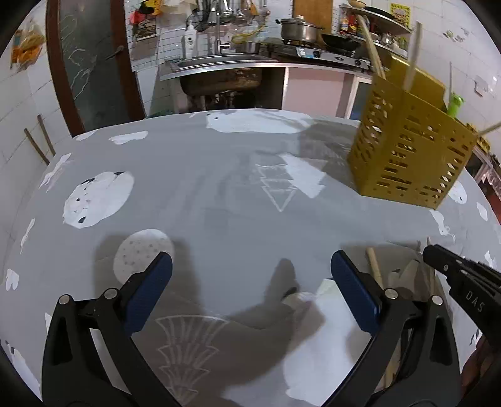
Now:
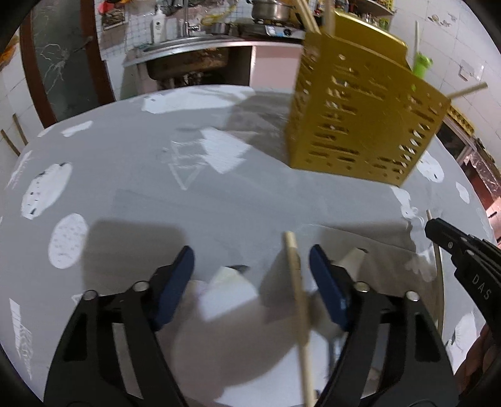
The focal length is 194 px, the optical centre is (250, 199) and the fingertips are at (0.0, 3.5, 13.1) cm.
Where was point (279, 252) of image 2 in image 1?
[364, 265]
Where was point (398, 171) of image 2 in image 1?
[435, 197]
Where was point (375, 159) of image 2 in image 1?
[421, 187]
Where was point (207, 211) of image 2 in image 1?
[306, 232]
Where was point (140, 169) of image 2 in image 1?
[229, 189]
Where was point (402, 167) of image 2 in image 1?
[438, 193]
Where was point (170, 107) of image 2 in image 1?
[237, 128]
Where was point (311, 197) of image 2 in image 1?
[379, 220]
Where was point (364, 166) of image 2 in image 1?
[413, 193]
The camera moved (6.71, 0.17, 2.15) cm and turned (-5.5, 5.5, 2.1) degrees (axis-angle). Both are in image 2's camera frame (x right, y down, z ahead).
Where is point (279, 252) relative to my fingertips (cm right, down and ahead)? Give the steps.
Match in image 1: (364, 265)
Lens distortion: too large to triangulate
Depth by eye ≈ 13.5 cm
Right of the camera = (x - centre x) · depth / focal length = (279 - 250) · 13.5 / 194 = 2.0 cm
Down from the camera = (y - centre y) · depth / focal length = (252 - 199) · 13.5 / 194 = 3.7 cm
From the fingertips = (right, down, depth) - fingertips = (2.0, 3.7, 13.5) - (0.0, 3.5, 13.1) = (2.0, 0.2, 0.4) cm
Between the fingers? maybe
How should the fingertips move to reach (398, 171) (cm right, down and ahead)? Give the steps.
Match in image 1: (435, 197)
Lens distortion: too large to triangulate
Depth by eye ≈ 17.2 cm
Right of the camera ≈ 16.8 cm
Down from the camera ≈ -3.2 cm
From the fingertips = (right, down, depth) - fingertips = (16.8, -3.2, 17.2) - (0.0, 3.5, 13.1) = (16.8, -6.7, 4.1) cm
Between the fingers? no
